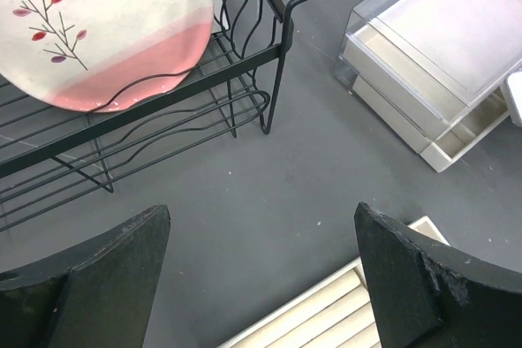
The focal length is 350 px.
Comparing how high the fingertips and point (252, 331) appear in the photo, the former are higher.
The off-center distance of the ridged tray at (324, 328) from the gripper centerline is 2.3in to the right.
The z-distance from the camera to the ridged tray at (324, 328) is 11.9in.
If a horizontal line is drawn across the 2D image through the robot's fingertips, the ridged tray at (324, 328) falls below it.
